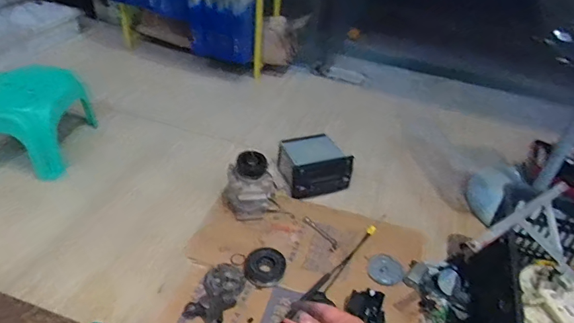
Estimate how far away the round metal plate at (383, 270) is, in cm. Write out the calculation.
Edge pixels: (367, 270), (404, 270)
Physical span across the line of sight ≈ 10.2 cm
Span in pixels = 404 − 367 = 37 px
Focal length ≈ 430 px
Depth = focal length × physical span ÷ span in pixels = 430 × 10.2 ÷ 37 = 118.5 cm
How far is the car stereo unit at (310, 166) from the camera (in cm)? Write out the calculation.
Edge pixels: (276, 166), (353, 166)
Physical span across the line of sight ≈ 25.2 cm
Span in pixels = 353 − 276 = 77 px
Depth = focal length × physical span ÷ span in pixels = 430 × 25.2 ÷ 77 = 140.7 cm
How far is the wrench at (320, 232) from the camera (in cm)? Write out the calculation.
Edge pixels: (305, 216), (336, 249)
Physical span across the line of sight ≈ 13.0 cm
Span in pixels = √((336 − 305)² + (249 − 216)²) = 45 px
Depth = focal length × physical span ÷ span in pixels = 430 × 13.0 ÷ 45 = 124.2 cm
